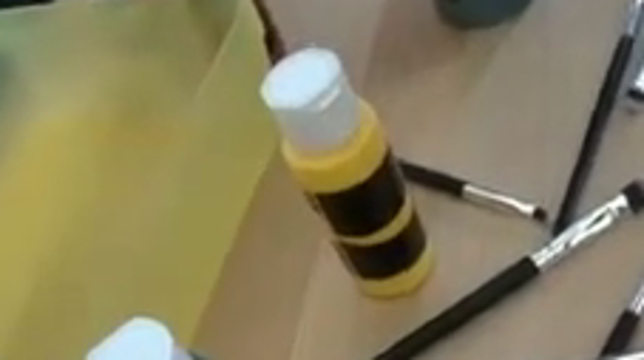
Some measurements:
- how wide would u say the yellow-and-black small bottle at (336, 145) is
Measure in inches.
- It's about 1.2 inches across.
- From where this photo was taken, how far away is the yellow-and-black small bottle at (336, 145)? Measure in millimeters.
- It's about 295 millimeters away.
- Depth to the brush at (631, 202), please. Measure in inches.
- 13.0 inches or so.
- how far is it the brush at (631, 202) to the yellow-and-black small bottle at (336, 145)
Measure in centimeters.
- About 11.5 centimeters, straight-line.
